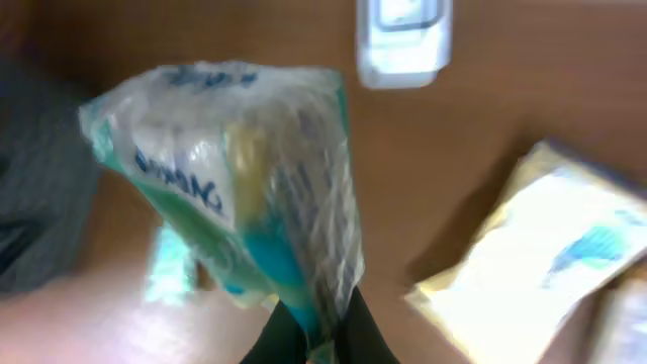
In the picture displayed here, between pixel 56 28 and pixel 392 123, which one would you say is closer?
pixel 392 123

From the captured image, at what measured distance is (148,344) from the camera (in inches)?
19.52

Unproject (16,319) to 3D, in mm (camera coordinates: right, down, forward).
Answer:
(-546, 249, 586)

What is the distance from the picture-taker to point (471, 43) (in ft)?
1.375

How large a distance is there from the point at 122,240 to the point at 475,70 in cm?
59.1

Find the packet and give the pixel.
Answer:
(243, 182)

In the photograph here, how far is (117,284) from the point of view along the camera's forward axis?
0.530 m

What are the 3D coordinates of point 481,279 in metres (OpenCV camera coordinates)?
(0.172, 0.106, 0.349)

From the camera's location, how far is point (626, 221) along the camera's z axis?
30.3 cm

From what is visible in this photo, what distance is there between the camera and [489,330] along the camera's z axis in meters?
0.340

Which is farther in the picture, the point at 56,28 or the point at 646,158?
the point at 56,28

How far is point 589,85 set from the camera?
1.220 feet

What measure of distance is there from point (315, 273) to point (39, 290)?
735mm

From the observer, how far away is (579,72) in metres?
0.377

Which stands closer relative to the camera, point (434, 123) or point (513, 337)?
point (513, 337)

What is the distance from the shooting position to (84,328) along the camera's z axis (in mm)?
537

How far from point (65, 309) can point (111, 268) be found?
0.390 ft

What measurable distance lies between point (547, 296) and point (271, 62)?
463mm
